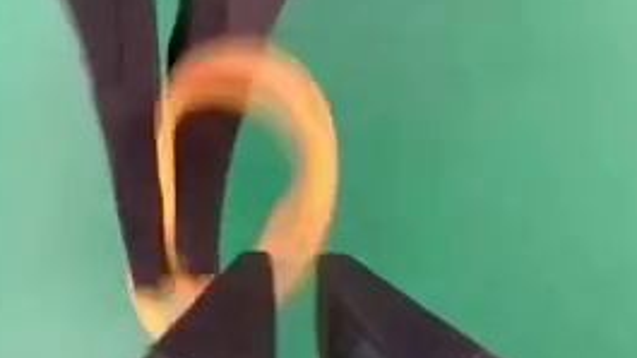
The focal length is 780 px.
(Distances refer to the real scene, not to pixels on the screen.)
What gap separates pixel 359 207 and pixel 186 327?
16.9 centimetres

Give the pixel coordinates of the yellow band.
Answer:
(164, 301)

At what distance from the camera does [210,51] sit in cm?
12.3

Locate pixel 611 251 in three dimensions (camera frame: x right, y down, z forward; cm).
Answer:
(8.7, 2.2, 24.8)

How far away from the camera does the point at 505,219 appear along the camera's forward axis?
249 mm

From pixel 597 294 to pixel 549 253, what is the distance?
0.018m

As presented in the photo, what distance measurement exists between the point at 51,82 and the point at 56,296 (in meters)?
0.073

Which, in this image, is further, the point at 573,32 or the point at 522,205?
the point at 573,32

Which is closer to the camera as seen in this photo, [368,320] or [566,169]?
[368,320]

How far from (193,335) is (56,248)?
170mm

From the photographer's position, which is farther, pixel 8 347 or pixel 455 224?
pixel 455 224

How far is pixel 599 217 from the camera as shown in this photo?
0.826ft

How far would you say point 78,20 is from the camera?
0.376 feet

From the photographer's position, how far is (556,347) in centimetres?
23.7

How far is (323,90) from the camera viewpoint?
260mm

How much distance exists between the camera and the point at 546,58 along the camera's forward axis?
27.0cm

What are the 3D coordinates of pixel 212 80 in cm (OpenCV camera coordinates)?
(-1.7, -1.6, 12.3)

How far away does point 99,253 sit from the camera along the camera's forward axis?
0.234 metres
